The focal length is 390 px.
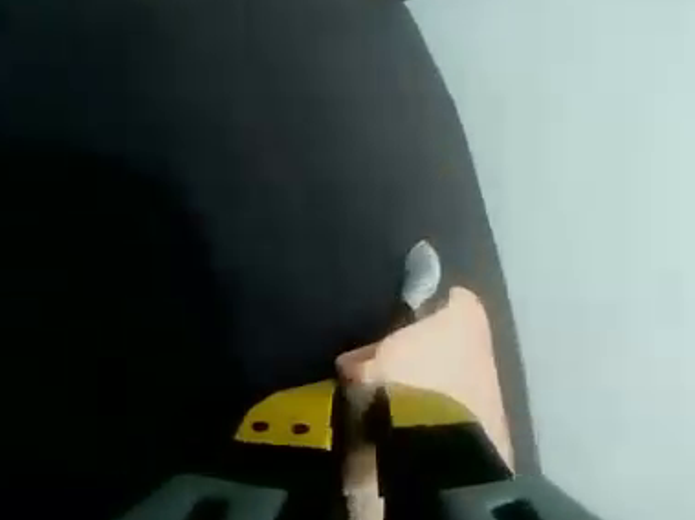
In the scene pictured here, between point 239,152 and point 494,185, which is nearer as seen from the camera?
point 239,152

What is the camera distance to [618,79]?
0.40 m

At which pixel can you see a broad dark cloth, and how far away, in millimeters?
(105, 138), 82 millimeters

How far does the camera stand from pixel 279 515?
0.06 meters

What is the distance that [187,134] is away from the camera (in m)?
0.11

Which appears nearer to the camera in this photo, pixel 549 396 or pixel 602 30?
pixel 602 30

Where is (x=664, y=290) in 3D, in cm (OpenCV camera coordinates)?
(43.8, 5.8, 40.7)

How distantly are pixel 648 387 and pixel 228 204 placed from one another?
610 millimetres

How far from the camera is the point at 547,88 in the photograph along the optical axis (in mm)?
453

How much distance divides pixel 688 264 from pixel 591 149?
0.22 metres

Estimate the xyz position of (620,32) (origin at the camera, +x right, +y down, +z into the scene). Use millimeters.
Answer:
(389, -314, 376)

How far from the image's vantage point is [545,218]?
487mm

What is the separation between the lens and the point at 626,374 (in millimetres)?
445

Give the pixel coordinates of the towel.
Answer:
[444, 354]

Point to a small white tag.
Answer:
(419, 271)

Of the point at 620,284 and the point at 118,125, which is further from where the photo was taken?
the point at 620,284

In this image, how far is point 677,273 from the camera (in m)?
0.39

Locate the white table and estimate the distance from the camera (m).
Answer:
(692,227), 0.375 m

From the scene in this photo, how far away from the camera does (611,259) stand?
0.45m

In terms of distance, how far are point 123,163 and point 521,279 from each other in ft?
1.74

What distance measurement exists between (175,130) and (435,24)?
56.1 centimetres
